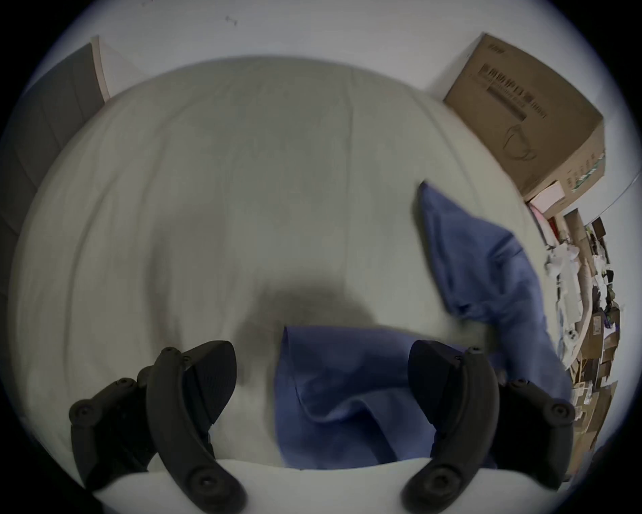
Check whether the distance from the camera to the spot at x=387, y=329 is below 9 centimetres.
No.

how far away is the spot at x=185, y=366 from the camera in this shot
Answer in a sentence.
Seen from the camera, the spot at x=185, y=366 lies at a depth of 4.8 centimetres.

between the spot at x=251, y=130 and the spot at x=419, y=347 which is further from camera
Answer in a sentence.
Measured from the camera, the farther of the spot at x=251, y=130 and the spot at x=419, y=347 is the spot at x=251, y=130.

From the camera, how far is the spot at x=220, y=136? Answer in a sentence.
Seen from the camera, the spot at x=220, y=136 lies at a depth of 16.8 centimetres.

